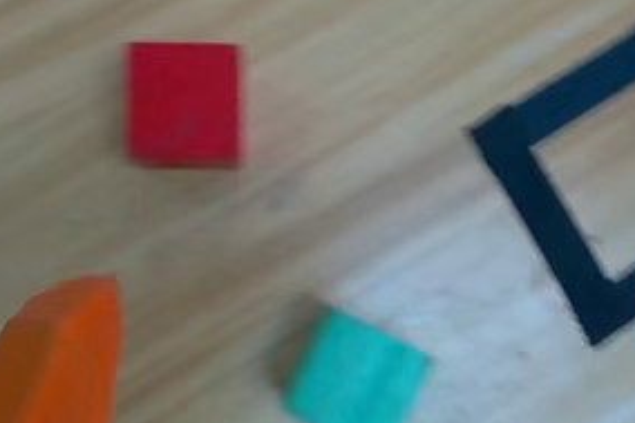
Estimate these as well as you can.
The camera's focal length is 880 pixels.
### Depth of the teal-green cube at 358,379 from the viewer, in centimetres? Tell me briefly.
The estimated depth of the teal-green cube at 358,379 from the camera is 30.7 centimetres.

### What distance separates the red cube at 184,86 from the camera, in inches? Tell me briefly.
From the viewpoint of this photo, the red cube at 184,86 is 11.8 inches away.

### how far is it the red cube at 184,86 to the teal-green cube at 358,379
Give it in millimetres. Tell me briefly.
The distance from the red cube at 184,86 to the teal-green cube at 358,379 is 118 millimetres.

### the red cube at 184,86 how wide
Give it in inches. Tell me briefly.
Edge to edge, the red cube at 184,86 spans 1.5 inches.

